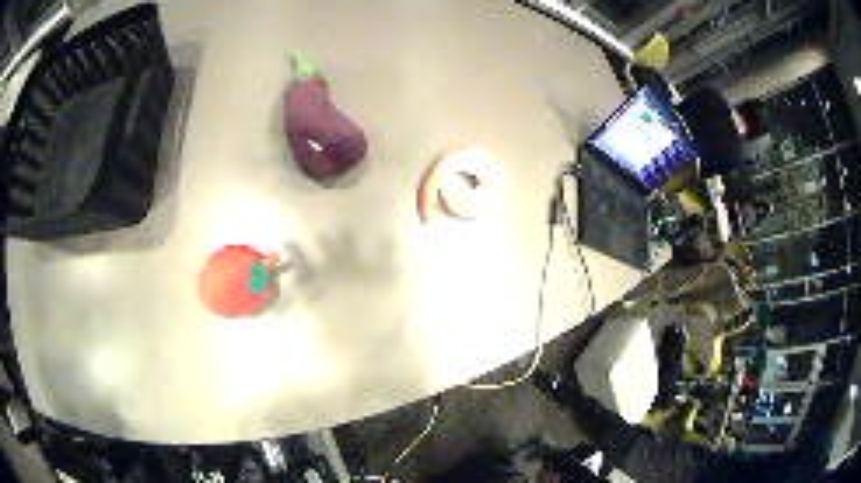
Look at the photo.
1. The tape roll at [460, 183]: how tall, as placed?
3.9 cm
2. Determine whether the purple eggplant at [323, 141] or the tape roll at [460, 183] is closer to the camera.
The purple eggplant
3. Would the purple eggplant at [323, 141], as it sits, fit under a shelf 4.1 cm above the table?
No
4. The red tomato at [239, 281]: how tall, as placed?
6.2 cm
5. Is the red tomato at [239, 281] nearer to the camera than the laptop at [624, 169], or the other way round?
The red tomato
